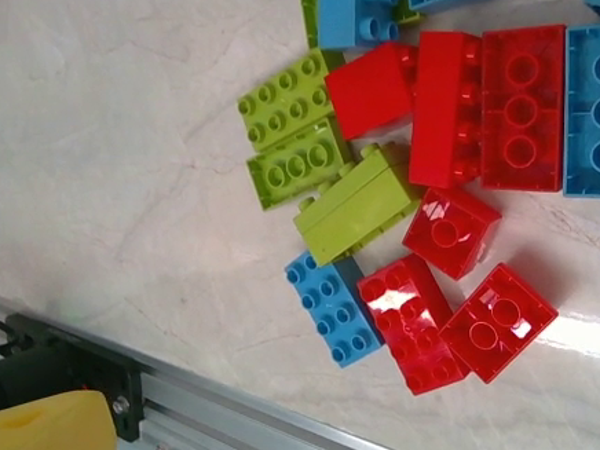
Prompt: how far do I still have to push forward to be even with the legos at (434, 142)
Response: The legos at (434, 142): 14.9 centimetres.

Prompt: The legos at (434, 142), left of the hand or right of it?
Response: Pretty sure it's right.

